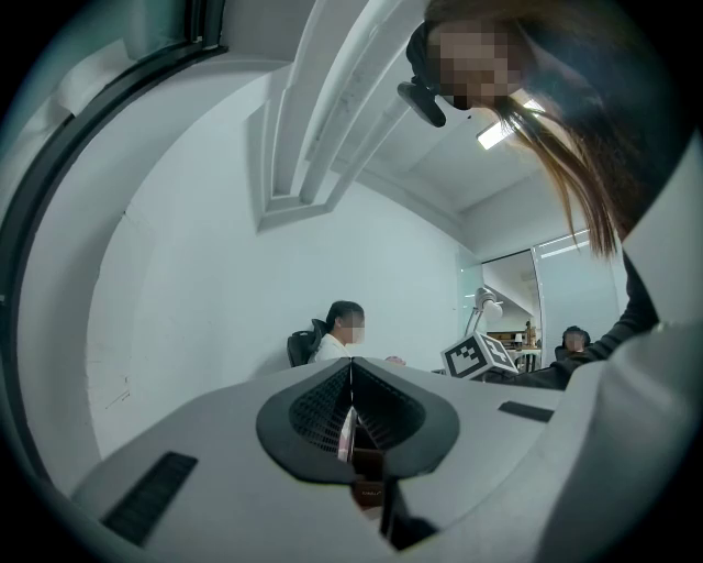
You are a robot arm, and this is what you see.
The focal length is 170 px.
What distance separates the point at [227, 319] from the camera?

90.7 centimeters

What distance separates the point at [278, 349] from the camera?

102.7 centimeters

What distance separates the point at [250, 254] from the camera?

107.7 centimeters

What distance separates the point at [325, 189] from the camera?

148.3 centimeters

